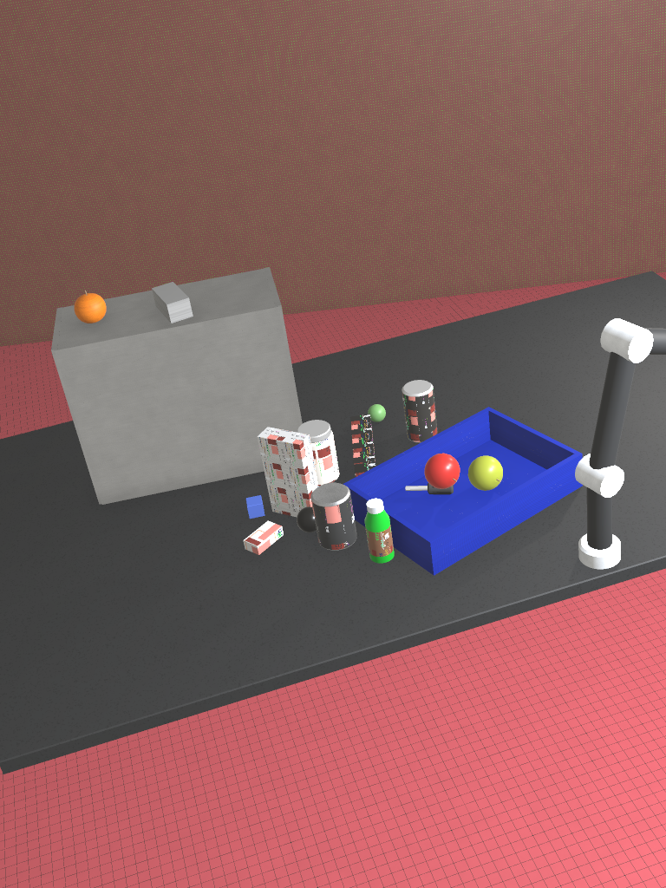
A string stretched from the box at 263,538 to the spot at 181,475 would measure 0.30 meters.
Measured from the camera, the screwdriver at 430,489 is 2.08 meters away.
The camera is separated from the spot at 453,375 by 2.49 meters.
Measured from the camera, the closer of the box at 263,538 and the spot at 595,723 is the box at 263,538.
